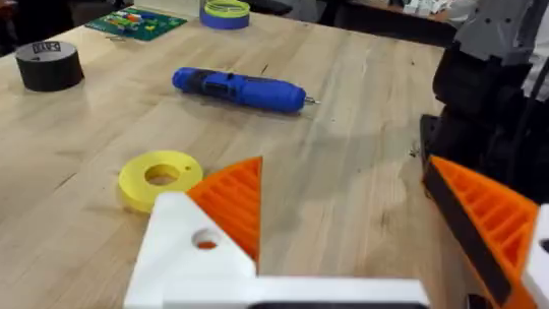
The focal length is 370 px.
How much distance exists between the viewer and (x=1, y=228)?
1.099ft

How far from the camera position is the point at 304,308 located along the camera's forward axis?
10.4 centimetres

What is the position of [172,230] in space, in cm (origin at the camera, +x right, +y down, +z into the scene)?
(-3.7, 2.8, 13.3)

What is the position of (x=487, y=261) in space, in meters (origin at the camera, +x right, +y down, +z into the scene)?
(0.089, 0.045, 0.161)

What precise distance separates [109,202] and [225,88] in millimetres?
250

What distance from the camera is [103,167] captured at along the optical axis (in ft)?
1.377

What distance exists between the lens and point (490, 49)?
14.42 inches

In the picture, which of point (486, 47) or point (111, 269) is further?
point (486, 47)

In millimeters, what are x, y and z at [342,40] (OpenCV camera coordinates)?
(157, -268, 873)

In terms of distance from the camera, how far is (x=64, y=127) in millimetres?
473

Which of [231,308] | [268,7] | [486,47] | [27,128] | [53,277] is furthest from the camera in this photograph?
[268,7]

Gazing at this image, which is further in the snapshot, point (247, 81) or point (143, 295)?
point (247, 81)

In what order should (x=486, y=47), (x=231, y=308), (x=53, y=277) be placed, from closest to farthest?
(x=231, y=308) < (x=53, y=277) < (x=486, y=47)

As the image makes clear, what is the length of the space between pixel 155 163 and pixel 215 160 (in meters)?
0.075

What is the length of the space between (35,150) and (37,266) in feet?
0.583

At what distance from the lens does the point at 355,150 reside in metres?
0.508

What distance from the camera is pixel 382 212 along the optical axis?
0.416 m

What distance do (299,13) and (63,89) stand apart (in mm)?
1281

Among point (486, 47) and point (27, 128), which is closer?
point (486, 47)

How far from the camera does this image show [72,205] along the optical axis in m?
0.367

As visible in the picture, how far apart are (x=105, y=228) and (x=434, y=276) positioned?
0.315 m

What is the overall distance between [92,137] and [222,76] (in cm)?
20.6

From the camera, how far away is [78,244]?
0.332 m
